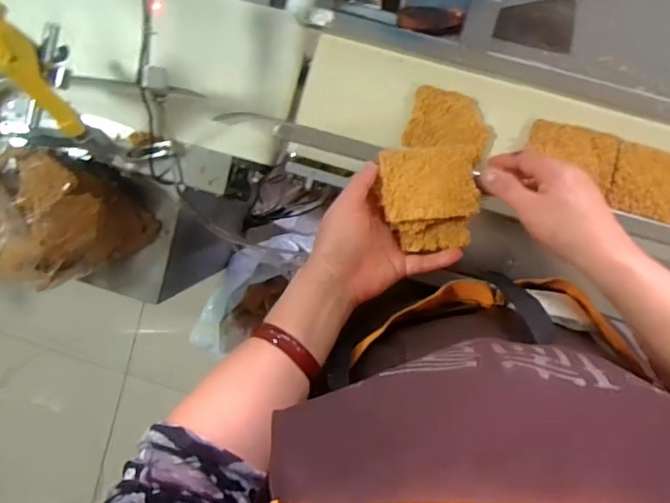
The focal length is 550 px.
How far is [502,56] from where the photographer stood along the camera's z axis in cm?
56.0

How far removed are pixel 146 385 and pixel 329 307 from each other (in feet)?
3.510

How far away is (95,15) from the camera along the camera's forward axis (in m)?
0.602

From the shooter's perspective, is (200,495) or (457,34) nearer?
(200,495)

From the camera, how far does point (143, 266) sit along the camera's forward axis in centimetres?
74.0

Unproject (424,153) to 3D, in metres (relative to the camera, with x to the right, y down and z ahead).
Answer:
(0.084, -0.092, 0.516)

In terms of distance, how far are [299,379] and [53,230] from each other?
0.348 m

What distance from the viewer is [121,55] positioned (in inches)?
23.78

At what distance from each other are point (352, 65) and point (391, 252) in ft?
0.703

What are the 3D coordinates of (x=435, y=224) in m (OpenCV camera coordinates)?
(0.095, -0.026, 0.525)

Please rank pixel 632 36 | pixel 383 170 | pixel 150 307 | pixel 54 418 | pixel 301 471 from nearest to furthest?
1. pixel 301 471
2. pixel 383 170
3. pixel 632 36
4. pixel 150 307
5. pixel 54 418

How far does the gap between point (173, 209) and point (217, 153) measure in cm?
15.7

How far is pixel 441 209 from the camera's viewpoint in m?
0.512

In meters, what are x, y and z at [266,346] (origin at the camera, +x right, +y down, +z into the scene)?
(-0.054, 0.074, 0.436)

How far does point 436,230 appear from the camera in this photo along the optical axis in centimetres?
52.6

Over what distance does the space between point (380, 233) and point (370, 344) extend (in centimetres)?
10.9

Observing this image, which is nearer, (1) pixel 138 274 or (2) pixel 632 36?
(2) pixel 632 36

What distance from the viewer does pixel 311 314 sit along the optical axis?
0.454 m

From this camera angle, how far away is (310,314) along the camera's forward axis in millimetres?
454

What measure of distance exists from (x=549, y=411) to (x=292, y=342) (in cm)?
23.2

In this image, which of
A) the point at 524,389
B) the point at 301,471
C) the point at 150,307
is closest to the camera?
the point at 301,471

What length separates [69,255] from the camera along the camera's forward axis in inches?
25.23

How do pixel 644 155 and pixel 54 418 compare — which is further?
pixel 54 418
